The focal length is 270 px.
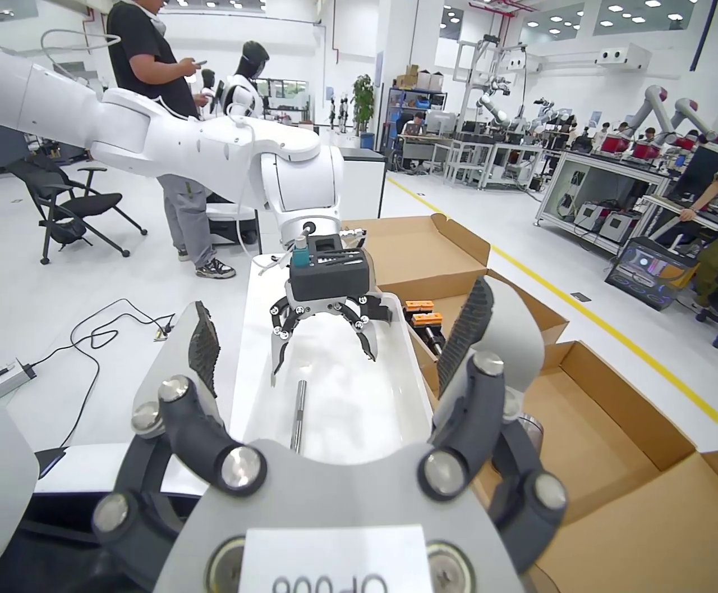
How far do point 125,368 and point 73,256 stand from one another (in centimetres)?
153.4

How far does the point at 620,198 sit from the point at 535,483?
4.116 meters

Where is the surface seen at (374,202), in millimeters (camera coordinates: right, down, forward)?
(145, -476, 1549)

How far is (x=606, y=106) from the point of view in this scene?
167.63 inches

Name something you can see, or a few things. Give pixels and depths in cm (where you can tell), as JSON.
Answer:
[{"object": "person", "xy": [166, 89]}, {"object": "rod", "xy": [300, 411], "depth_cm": 38.7}]

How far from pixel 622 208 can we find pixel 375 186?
3.035 meters

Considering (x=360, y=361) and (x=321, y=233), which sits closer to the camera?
(x=321, y=233)

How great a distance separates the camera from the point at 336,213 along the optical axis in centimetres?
32.6

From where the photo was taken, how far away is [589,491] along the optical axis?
309 mm

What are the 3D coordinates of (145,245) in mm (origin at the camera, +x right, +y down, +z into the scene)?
(-1729, -338, 2262)

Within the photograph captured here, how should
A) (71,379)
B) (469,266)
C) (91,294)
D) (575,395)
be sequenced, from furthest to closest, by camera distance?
(91,294), (71,379), (469,266), (575,395)

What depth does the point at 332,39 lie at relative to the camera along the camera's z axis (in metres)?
4.778

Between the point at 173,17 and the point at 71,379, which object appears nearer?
the point at 71,379

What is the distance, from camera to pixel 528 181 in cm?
468.5

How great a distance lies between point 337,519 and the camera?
0.172 feet

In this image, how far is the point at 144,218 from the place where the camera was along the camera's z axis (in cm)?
273.1

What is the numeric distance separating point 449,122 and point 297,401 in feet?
17.030

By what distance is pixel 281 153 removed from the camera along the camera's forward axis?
0.312m
